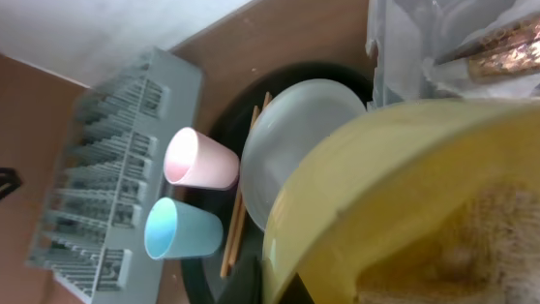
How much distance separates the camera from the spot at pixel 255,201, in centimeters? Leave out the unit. 41.0
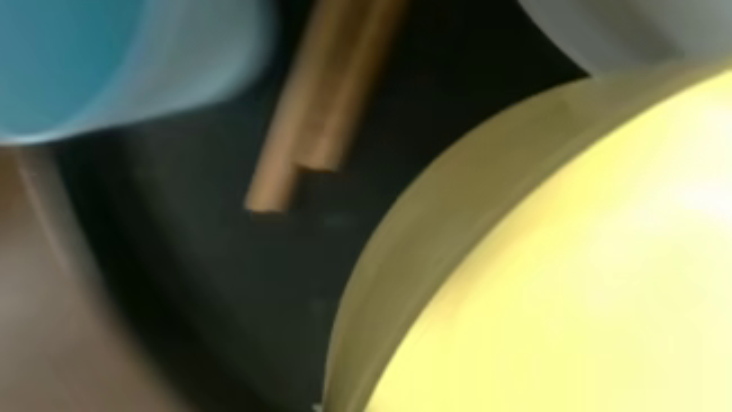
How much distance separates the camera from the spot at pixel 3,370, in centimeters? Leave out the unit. 26.8
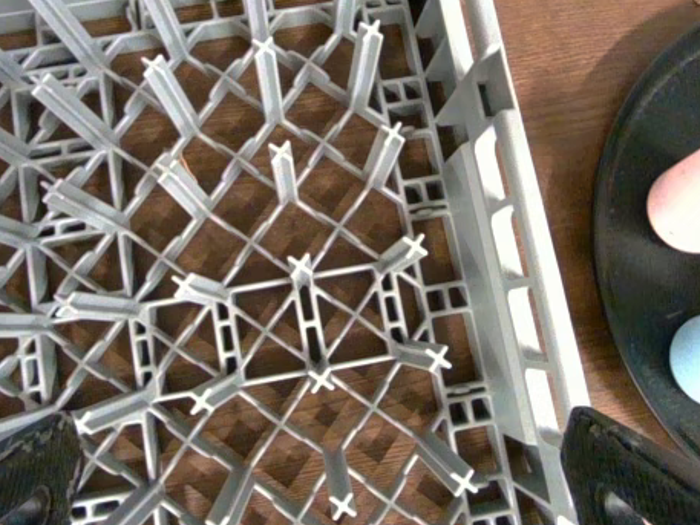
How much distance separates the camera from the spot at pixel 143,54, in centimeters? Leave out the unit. 32.2
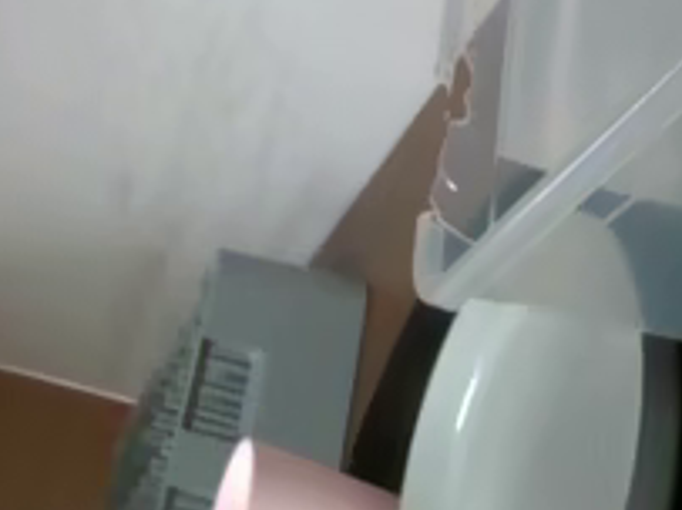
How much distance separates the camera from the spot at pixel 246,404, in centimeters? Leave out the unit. 66.5
